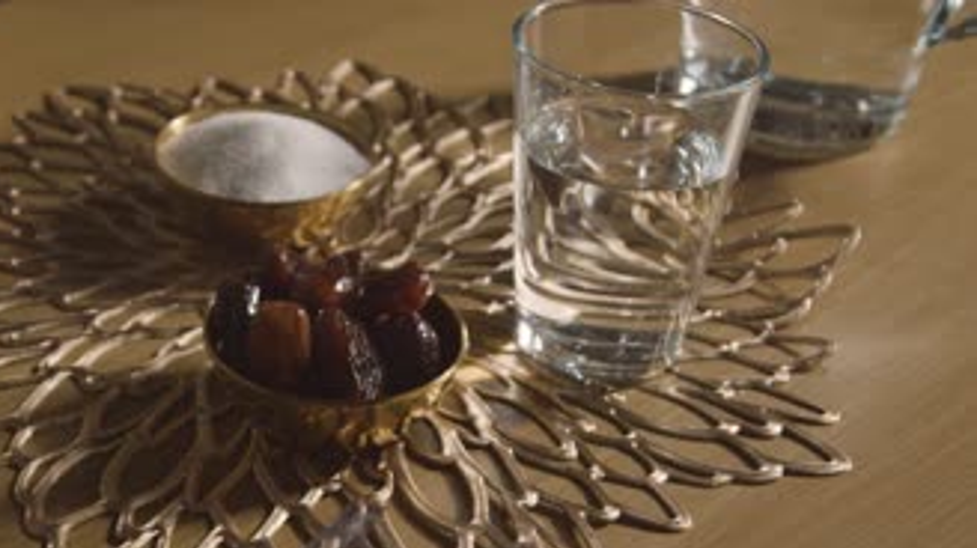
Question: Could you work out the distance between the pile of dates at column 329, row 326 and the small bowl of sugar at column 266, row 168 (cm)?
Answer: 15.4 cm.

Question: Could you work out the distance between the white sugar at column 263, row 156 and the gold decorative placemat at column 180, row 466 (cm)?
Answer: 17.2 cm.

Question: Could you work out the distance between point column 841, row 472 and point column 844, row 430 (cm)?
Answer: 2.6 cm.

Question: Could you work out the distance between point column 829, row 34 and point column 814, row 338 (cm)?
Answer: 20.7 cm.

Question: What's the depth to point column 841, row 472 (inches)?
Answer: 36.9 in.

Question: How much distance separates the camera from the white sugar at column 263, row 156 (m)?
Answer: 1.047 m.

